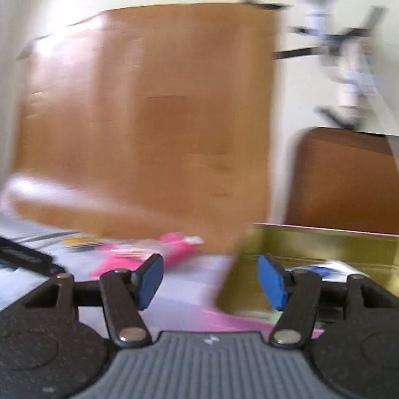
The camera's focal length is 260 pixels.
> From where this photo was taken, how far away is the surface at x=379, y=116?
approx. 16.3 inches
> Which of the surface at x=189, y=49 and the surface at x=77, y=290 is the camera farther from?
the surface at x=189, y=49
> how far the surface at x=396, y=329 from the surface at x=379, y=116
approx. 20.9 inches
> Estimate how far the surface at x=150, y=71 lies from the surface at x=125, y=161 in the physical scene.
approx. 8.3 inches
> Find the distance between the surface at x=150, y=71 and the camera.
approx. 19.7 inches
